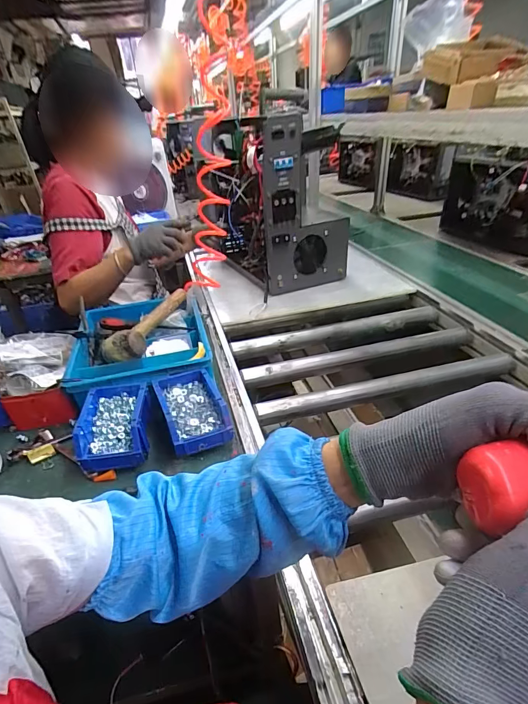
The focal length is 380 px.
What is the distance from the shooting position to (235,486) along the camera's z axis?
0.959 ft

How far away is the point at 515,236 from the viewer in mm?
1633

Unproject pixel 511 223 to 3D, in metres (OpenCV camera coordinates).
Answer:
(0.933, -0.425, 1.635)

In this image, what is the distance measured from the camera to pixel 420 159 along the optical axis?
2632 millimetres

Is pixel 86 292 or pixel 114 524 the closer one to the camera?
pixel 114 524

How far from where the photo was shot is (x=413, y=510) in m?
0.54

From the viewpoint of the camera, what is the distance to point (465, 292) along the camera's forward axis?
133.7cm

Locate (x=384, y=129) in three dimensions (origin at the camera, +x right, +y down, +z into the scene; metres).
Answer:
(0.413, -0.705, 1.586)

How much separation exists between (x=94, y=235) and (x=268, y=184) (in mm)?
518

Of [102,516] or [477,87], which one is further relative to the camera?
[477,87]

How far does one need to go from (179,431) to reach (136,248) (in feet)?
2.15

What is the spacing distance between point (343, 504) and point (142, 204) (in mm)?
2388

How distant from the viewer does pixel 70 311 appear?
1.19 metres

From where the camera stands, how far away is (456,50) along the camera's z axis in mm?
1333

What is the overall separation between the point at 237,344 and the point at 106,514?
0.83 metres

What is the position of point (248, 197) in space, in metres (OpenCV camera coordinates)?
(-0.057, -0.477, 1.511)

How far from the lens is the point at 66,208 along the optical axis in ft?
4.01

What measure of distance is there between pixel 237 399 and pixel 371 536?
514mm

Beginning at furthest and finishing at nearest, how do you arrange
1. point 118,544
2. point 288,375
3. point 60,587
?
1. point 288,375
2. point 118,544
3. point 60,587

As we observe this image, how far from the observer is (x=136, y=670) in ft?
2.14

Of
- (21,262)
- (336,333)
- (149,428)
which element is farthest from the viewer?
(21,262)

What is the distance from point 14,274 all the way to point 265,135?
1.26 metres

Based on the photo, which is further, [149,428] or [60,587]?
[149,428]
